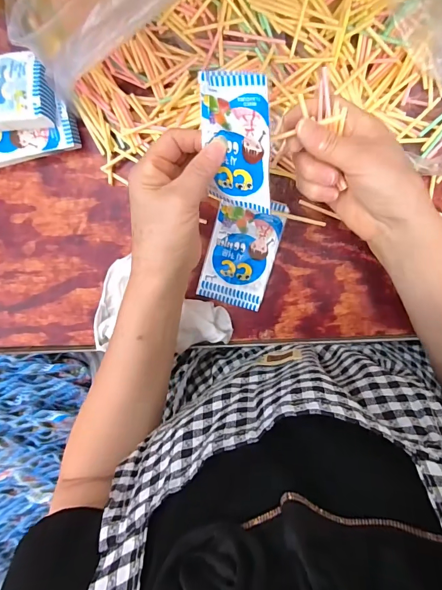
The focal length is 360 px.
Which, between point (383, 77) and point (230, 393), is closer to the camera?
point (230, 393)

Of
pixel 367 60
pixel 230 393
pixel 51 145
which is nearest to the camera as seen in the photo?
pixel 230 393

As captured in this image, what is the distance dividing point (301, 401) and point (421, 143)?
0.282 metres

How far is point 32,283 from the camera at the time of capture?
41.9 centimetres

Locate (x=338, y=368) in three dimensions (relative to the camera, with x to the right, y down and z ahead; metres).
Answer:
(0.097, 0.058, 0.299)

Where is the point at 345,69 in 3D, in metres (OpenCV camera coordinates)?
(0.121, -0.221, 0.319)

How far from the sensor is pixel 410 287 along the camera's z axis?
0.279 m

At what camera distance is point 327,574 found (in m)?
0.169

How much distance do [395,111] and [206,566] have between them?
1.248 ft

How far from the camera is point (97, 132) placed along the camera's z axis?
1.211 ft

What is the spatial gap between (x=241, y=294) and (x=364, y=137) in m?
0.198

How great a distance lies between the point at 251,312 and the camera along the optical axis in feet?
1.284

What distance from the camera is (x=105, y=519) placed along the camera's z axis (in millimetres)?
236

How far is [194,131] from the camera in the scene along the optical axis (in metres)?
0.272

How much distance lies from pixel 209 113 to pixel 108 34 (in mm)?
96

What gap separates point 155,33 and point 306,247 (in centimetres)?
26.7

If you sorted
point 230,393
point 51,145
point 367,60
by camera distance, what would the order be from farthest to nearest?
1. point 51,145
2. point 367,60
3. point 230,393

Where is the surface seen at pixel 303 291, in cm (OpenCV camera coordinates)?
(8.9, -0.6, 38.1)

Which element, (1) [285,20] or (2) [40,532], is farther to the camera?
(1) [285,20]

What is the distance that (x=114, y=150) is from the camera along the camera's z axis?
1.209ft

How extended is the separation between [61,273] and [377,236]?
0.332 metres

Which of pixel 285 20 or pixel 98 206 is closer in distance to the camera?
pixel 285 20

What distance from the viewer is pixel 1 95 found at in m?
0.335
